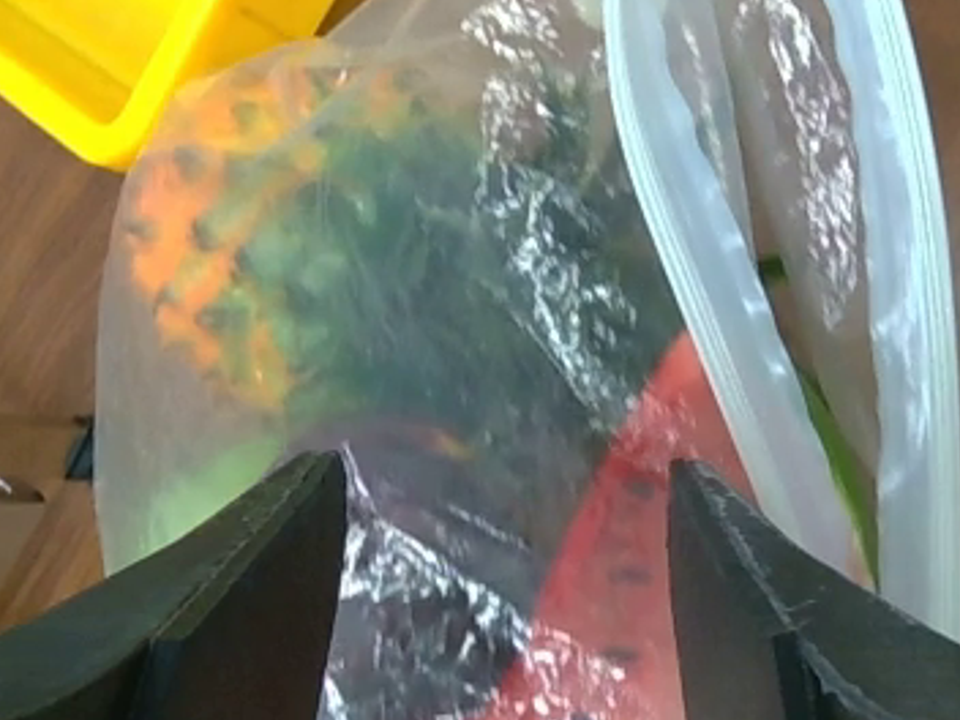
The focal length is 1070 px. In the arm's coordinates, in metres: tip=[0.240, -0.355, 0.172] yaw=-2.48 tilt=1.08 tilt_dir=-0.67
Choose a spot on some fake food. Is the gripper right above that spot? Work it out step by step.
Fake food: pixel (601, 544)
Spot straight below the gripper: (609, 486)
Offset right in the picture ≈ -0.002 m
Offset up in the picture ≈ -0.010 m
Picture right, in the arm's axes = (cos(yaw), sin(yaw)) = (cos(-2.48), sin(-2.48)) = (-0.789, -0.614)
Picture up, in the arm's axes = (-sin(yaw), cos(yaw)) = (0.614, -0.789)
Move = offset right × picture right + offset up × picture up = -0.002 × (-0.789, -0.614) + (-0.010) × (0.614, -0.789) = (-0.005, 0.009) m
Target = tip + move = (0.240, -0.355) + (-0.005, 0.009) = (0.235, -0.346) m
Length of the move = √((-0.005)² + 0.009²) = 0.010 m
Lined up (within 0.02 m)? 0.010 < 0.02, so yes
